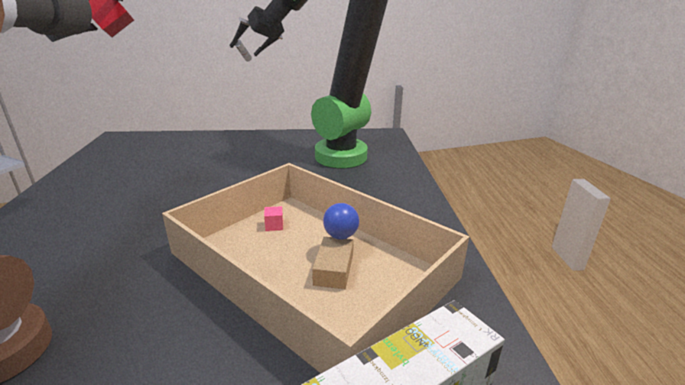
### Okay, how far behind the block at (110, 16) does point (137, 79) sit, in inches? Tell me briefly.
The range offset of point (137, 79) beyond the block at (110, 16) is 76.5 inches.

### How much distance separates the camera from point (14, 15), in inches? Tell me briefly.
Point (14, 15) sits 16.7 inches from the camera.

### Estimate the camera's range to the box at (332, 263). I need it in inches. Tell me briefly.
The distance between the lens and the box at (332, 263) is 22.7 inches.

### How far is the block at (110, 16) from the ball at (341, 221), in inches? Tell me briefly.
Measured point to point, the block at (110, 16) and the ball at (341, 221) are 18.1 inches apart.

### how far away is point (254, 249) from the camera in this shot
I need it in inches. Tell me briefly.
From the lens, point (254, 249) is about 25.8 inches away.

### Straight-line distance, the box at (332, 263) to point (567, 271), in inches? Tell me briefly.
The real-world distance between the box at (332, 263) and point (567, 271) is approximately 75.2 inches.

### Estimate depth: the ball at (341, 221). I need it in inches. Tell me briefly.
In this image, the depth of the ball at (341, 221) is roughly 23.5 inches.

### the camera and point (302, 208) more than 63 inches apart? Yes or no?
no

